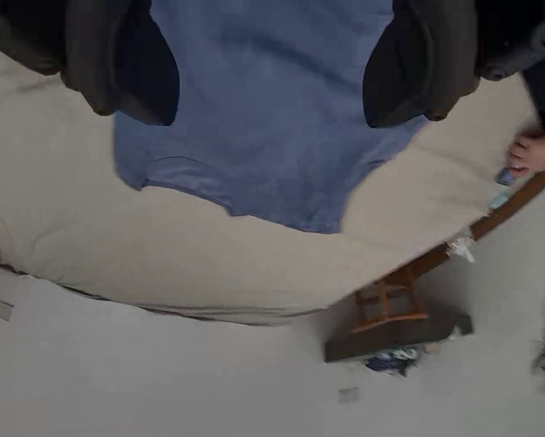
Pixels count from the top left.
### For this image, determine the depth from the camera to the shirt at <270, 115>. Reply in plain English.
Roughly 31.2 cm.

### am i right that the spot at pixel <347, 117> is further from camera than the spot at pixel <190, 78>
Yes.

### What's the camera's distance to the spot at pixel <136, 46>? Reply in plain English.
Looks like 6.2 cm.

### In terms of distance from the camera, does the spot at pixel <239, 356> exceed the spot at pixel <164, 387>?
Yes.

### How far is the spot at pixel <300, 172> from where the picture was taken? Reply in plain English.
It's roughly 39.8 cm from the lens.

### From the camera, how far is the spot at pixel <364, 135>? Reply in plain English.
The depth is 33.0 cm.

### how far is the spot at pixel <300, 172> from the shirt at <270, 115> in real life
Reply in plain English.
Roughly 11.6 cm.

